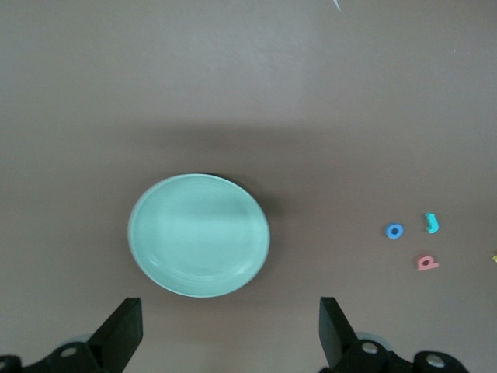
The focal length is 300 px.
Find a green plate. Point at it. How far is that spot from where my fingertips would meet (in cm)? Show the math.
Where the fingertips would meet: pixel (232, 303), depth ≈ 16.4 cm
Green plate: pixel (199, 229), depth ≈ 44.9 cm
Forward = object depth - fingertip depth = 44.9 - 16.4 = 28.5 cm
Right of the fingertips ≈ -6.7 cm
Down from the fingertips ≈ -0.3 cm
Distance = √(forward² + right² + down²) = √(28.5² + (-6.7)² + (-0.3)²) = 29.3 cm
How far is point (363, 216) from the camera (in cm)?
45.5
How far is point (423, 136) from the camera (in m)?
0.418
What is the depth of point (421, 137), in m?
0.418
